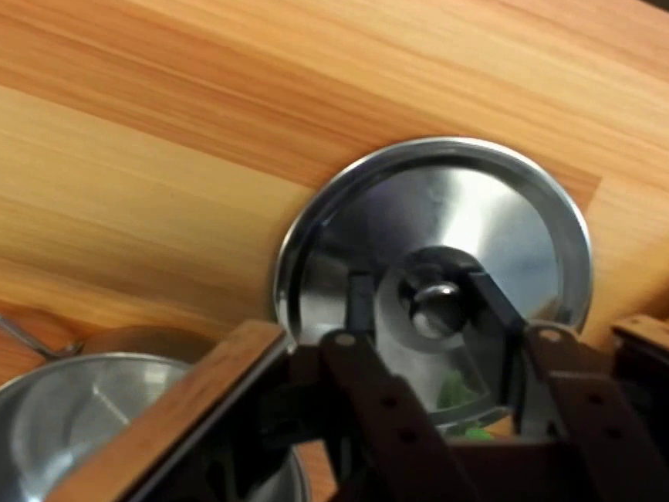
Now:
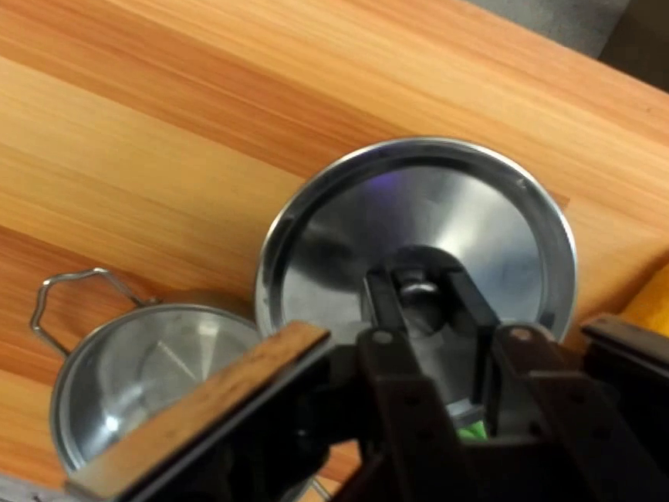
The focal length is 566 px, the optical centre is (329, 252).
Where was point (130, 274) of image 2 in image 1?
[43, 312]
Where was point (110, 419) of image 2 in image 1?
[34, 501]
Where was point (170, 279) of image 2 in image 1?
[98, 315]
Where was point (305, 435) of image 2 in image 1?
on the gripper
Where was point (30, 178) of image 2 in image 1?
out of view
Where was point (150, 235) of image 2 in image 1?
[64, 261]
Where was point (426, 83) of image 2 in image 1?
[414, 38]
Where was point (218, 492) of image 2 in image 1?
on the gripper
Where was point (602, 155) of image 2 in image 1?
[640, 119]
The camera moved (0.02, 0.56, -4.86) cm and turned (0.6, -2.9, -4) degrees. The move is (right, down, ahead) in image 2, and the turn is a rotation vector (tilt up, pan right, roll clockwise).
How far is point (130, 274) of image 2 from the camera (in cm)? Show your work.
Same point in image 1: (43, 312)
Lens distortion: small
With the camera's turn undone = (43, 312) rotated by (-0.6, 2.9, 4) degrees = (74, 298)
Disparity in x = 74 - 130 = -56 px
Pixels from centre = 74 - 329 = -255 px
Depth = (focal length * move right - pixels from centre * move ahead) / disparity = (566 * 0.02 - (-255) * (-4.86)) / (-56) = (11.32 - 1239.3) / (-56) = -1227.98 / (-56) = 21.9 cm
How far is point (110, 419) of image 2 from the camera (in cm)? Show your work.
Same point in image 1: (34, 501)
Lens distortion: small
With the camera's turn undone = (34, 501) rotated by (-0.6, 2.9, 4) degrees = (52, 482)
Disparity in y = 482 - 419 = 63 px
Pixels from centre = 482 - 252 = 230 px
Depth = (focal length * move down - pixels from centre * move ahead) / disparity = (566 * 0.56 - 230 * (-4.86)) / 63 = (316.96 - (-1117.8)) / 63 = 1434.76 / 63 = 22.8 cm
